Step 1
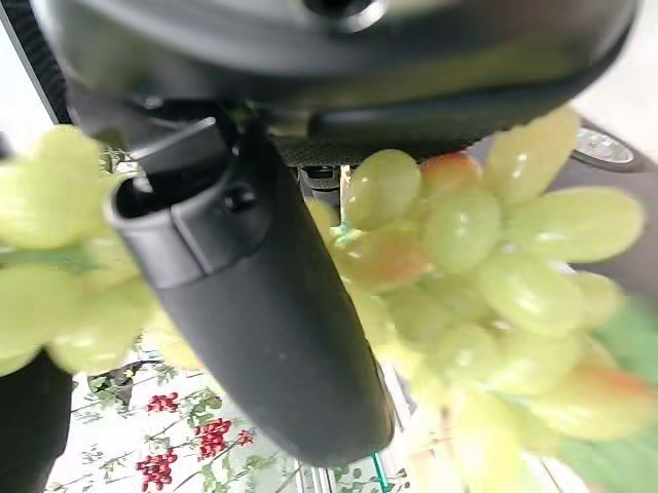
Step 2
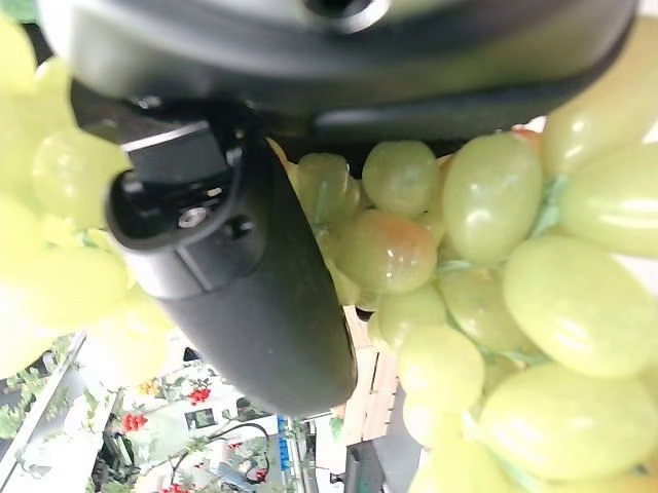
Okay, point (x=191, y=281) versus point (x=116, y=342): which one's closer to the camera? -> Point (x=191, y=281).
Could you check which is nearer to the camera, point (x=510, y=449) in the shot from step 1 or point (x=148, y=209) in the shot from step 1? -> Point (x=148, y=209) in the shot from step 1.
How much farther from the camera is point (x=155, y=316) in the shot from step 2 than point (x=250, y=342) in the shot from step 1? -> 0.021 meters.
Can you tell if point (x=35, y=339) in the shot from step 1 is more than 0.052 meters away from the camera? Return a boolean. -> True
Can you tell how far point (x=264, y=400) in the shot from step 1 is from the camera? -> 0.069 meters.
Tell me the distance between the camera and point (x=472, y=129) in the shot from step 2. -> 0.063 meters.
